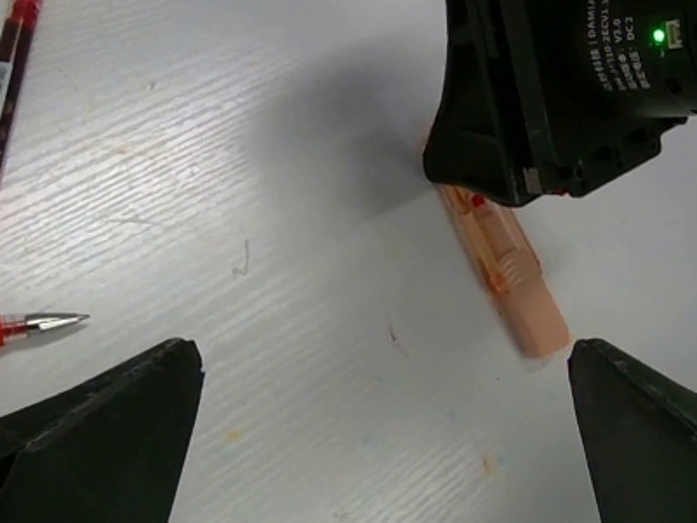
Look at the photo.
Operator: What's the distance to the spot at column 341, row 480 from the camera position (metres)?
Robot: 0.254
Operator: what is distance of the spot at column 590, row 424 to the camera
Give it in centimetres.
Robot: 13.5
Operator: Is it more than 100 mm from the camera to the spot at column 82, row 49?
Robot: yes
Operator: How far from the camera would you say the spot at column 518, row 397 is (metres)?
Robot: 0.293
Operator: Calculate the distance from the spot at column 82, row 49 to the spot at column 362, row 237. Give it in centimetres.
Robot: 12.8
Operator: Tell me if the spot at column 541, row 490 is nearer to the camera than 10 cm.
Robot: no
